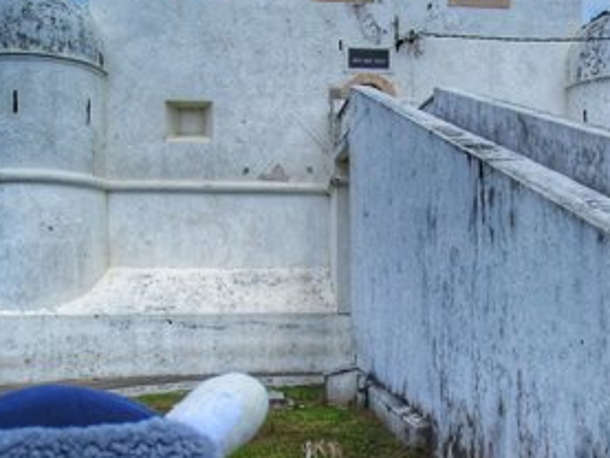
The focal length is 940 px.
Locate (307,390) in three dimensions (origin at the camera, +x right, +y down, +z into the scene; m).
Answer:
(0.03, 2.13, 12.41)

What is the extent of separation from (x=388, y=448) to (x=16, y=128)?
939cm

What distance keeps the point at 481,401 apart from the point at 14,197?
10.6 metres

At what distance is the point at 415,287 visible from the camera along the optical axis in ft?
27.6

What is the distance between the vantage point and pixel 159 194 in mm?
16476

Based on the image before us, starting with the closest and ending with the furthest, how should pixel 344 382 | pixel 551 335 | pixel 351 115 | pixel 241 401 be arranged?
pixel 241 401
pixel 551 335
pixel 344 382
pixel 351 115

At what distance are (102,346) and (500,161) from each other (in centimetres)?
1001

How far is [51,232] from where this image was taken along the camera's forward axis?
1507 centimetres

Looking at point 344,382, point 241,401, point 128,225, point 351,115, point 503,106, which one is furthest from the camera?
point 128,225

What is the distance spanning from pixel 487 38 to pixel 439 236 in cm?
1052

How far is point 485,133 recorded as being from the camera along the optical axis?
876cm

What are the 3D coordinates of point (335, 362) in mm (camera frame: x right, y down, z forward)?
(486, 2078, 14662)

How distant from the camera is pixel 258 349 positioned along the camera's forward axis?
48.4 feet

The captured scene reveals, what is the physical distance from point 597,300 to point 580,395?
1.63 feet

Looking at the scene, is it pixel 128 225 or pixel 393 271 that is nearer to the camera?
pixel 393 271

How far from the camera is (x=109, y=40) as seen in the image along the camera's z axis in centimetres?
1677

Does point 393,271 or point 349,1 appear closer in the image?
point 393,271

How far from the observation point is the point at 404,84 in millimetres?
16984

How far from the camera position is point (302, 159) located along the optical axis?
657 inches

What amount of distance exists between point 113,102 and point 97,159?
3.61 ft

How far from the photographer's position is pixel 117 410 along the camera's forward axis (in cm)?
205

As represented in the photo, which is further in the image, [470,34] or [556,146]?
[470,34]

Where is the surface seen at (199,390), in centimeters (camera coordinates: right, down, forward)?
(-25, 38, 224)
